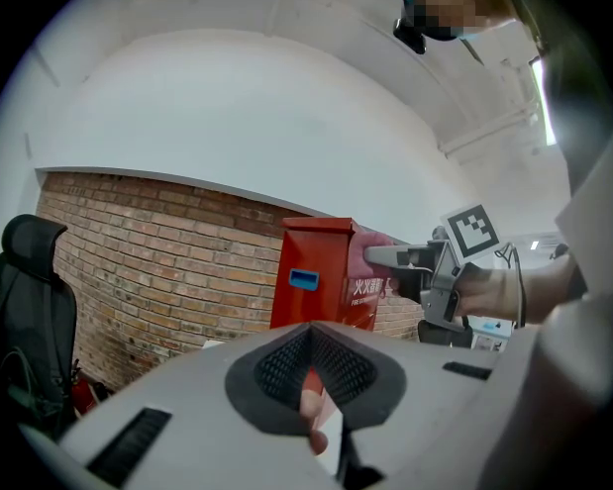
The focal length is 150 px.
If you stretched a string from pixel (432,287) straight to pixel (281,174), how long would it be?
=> Around 64 cm.
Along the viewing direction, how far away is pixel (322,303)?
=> Around 28 cm.
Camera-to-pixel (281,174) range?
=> Around 61 cm.
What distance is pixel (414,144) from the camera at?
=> Around 104 cm.
